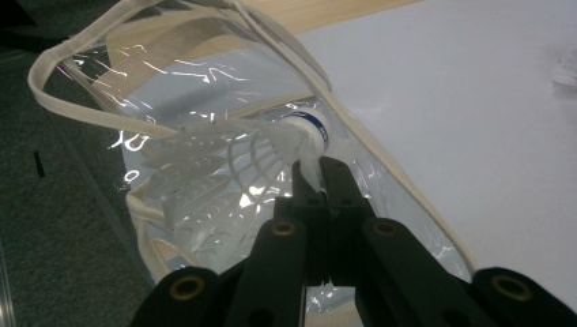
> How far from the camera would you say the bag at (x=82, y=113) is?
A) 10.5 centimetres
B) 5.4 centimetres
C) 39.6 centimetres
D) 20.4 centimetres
D
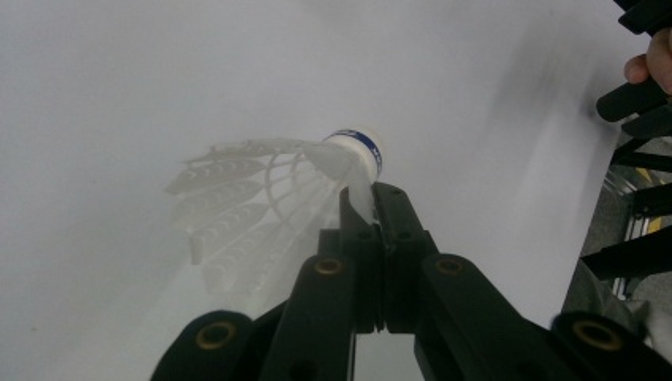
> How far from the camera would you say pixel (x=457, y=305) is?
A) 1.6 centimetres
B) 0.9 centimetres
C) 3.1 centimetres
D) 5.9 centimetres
D
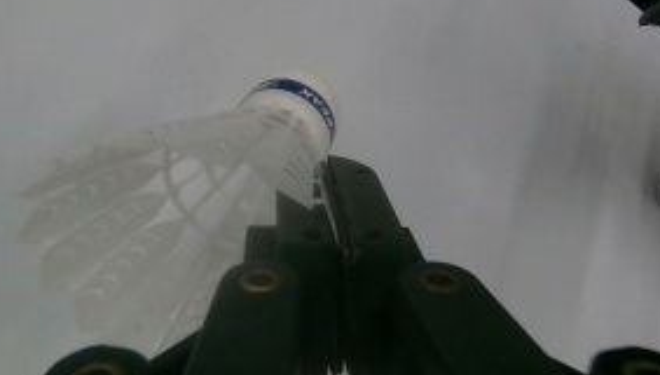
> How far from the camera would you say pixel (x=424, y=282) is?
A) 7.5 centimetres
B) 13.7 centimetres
A
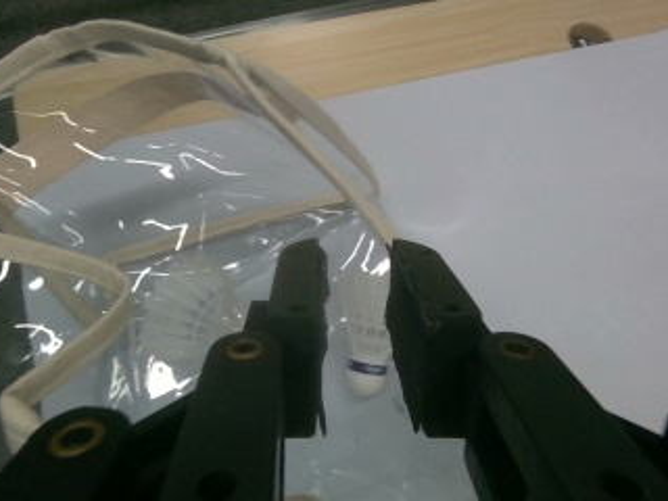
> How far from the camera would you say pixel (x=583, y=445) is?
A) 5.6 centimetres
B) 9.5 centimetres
A
